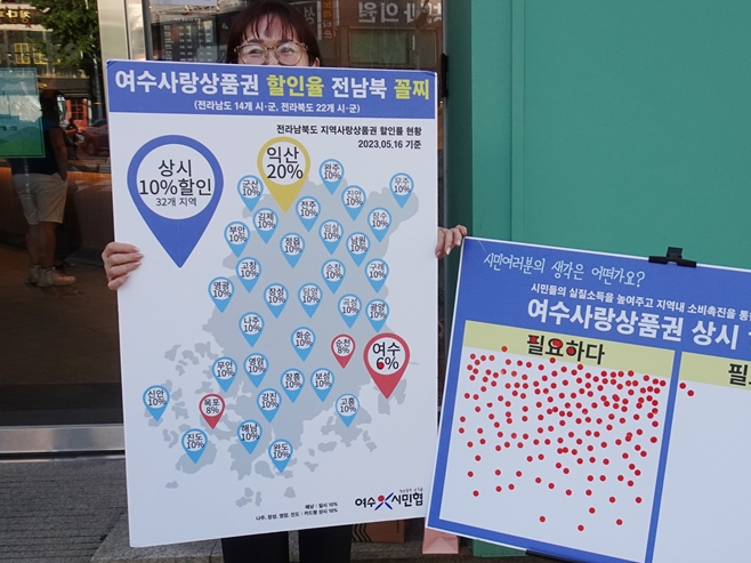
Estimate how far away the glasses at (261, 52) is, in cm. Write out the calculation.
Edges: (236, 53), (306, 53)
True size ≈ 14.3 cm
Size in the image = 306 - 236 = 70 px
Focal length ≈ 790 px
Depth = focal length × true size / size in the image = 790 × 14.3 / 70 = 161.4 cm
